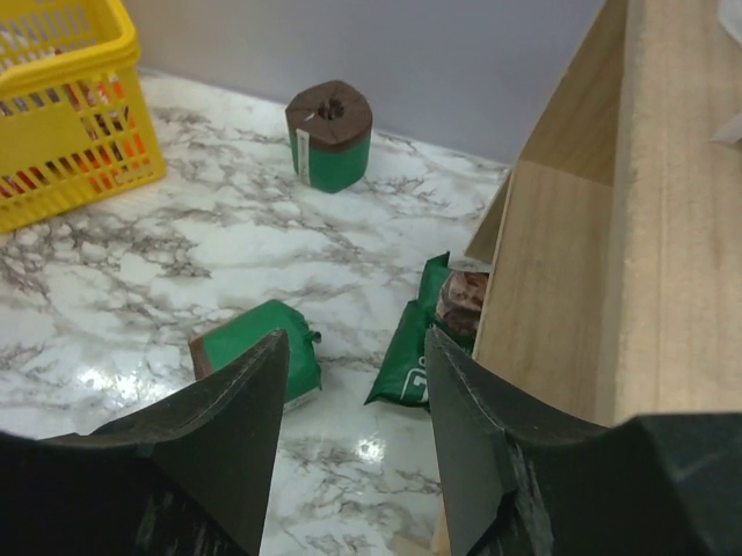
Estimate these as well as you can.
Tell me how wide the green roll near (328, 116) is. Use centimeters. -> about 11.1 centimeters
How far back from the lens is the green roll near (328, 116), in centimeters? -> about 61.3 centimeters
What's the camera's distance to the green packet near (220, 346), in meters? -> about 0.472 meters
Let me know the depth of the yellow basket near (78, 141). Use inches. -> about 21.0 inches
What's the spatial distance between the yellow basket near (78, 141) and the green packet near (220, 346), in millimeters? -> about 308 millimeters
